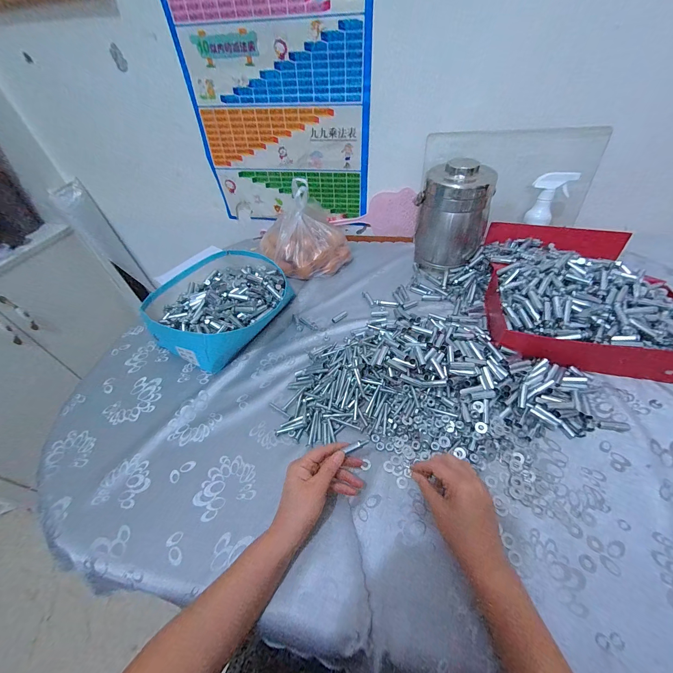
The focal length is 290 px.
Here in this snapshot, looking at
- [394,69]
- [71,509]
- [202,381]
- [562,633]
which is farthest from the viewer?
[394,69]

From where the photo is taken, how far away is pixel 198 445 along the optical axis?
0.478 meters

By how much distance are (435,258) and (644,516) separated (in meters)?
0.582

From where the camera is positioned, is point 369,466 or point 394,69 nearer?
point 369,466

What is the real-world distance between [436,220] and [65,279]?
1298 mm

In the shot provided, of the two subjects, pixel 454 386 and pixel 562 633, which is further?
pixel 454 386

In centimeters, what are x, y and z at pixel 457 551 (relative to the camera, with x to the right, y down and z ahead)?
(12.9, 23.0, 31.0)

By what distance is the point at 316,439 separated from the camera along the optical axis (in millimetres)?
463

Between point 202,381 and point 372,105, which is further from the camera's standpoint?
point 372,105

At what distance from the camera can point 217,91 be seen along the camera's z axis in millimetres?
726

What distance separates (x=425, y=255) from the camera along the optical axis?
74.7 centimetres

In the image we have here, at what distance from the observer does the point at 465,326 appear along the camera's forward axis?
0.582 m

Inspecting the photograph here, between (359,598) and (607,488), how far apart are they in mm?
358

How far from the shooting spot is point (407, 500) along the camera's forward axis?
1.312 ft

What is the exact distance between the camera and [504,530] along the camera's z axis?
0.369 m

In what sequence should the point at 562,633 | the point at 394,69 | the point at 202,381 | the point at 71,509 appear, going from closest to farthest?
the point at 562,633 → the point at 71,509 → the point at 202,381 → the point at 394,69

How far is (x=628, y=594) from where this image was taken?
1.049 ft

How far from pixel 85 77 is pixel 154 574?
3.891ft

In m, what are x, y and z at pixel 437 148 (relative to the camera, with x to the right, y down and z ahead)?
(0.252, -0.470, 0.726)

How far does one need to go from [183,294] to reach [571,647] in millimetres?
823

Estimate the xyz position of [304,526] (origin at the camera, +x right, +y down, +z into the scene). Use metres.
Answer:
(-0.038, 0.222, 0.339)

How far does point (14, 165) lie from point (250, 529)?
51.64 inches

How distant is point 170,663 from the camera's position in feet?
0.914
